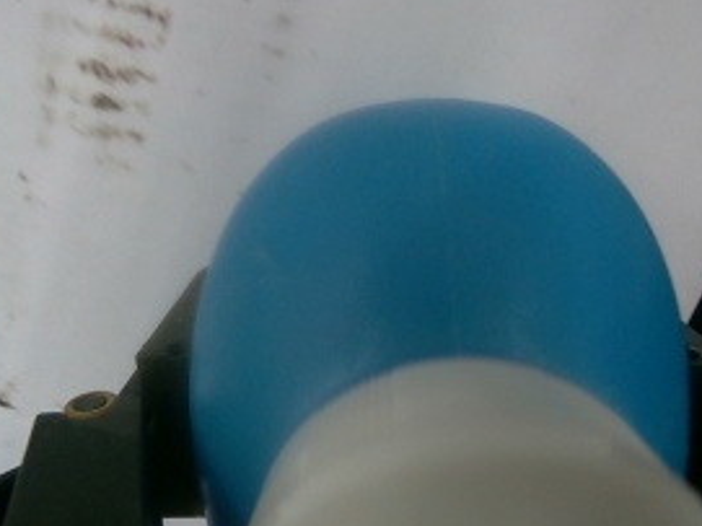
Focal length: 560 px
Q: So how far away from us is the spot at [343, 104] in this picture? Report lengths in cm.
A: 20.5 cm
Q: the spot at [68, 187] further than 51 cm from cam
True or false?
A: false
Q: I need to know if the spot at [620, 55] is closer than 50 cm to the camera. True or false?
A: true
Q: So is the spot at [237, 110] further from the camera than 51 cm, would you say? True or false?
A: false
Q: At what distance from the camera does the spot at [66, 317] appear? Report lengths in cm.
A: 22.6 cm
Q: How far back from the lens is the spot at [81, 288]? Report lengths in cm.
A: 22.3 cm
Q: Check: the spot at [27, 130] nearer than 49 cm to camera? True or false?
A: true
Q: what is distance between the spot at [81, 288] and the spot at [27, 130]
Report lengths in cm.
A: 6.3 cm
